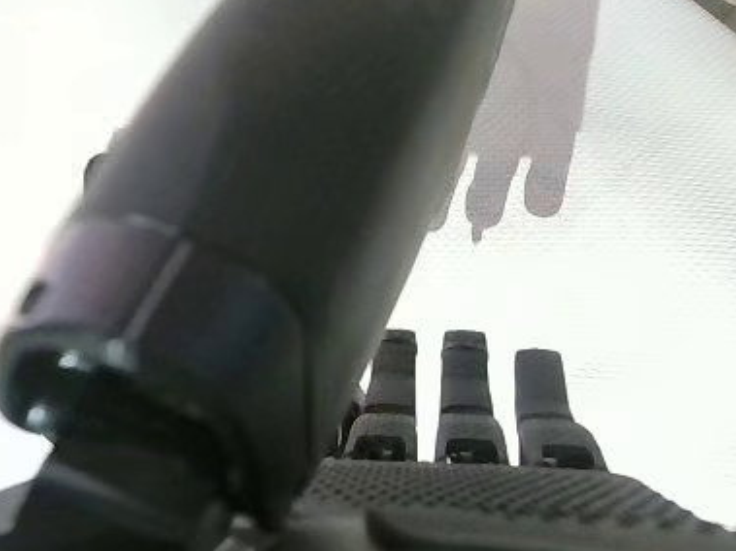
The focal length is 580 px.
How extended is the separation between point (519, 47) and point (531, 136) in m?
0.054

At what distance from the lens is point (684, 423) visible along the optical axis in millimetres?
248

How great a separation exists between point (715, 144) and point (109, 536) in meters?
0.313

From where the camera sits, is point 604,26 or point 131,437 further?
point 604,26

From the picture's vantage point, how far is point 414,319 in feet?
0.935

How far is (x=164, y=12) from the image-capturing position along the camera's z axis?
0.344 m

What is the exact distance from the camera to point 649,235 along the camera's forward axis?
0.891 feet

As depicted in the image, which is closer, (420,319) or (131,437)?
(131,437)

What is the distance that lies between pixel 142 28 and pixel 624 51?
262 mm

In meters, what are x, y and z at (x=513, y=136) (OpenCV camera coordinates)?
(0.071, -0.068, 0.295)

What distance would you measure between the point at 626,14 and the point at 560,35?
37mm

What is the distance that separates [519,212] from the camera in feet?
0.928

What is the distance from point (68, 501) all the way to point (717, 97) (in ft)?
1.086

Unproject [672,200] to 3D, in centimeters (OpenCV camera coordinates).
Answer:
(14.0, -3.4, 27.7)

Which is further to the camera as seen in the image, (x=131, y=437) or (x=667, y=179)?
(x=667, y=179)

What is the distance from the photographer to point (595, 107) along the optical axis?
297mm

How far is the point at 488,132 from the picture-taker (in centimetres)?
29.7

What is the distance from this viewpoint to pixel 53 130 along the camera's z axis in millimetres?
387

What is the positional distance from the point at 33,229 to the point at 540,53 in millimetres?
347

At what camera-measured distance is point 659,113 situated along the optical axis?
0.295 metres

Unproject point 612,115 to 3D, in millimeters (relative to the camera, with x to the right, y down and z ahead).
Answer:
(119, -77, 295)
